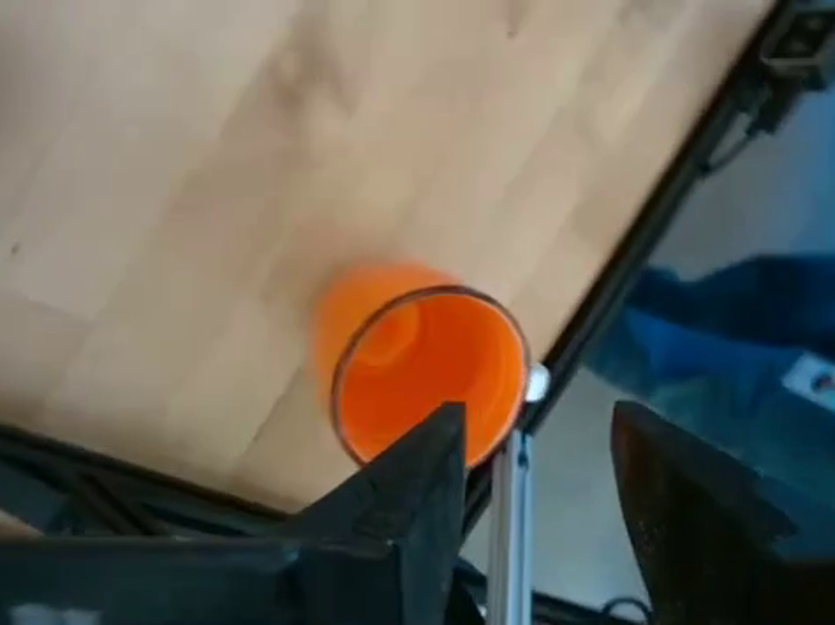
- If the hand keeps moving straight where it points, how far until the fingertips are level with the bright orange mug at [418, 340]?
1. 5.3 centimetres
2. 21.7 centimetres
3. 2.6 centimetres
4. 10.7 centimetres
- 2. 21.7 centimetres
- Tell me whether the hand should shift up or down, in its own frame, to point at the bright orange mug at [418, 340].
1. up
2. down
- 2. down
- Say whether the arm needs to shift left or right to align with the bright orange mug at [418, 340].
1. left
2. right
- 1. left
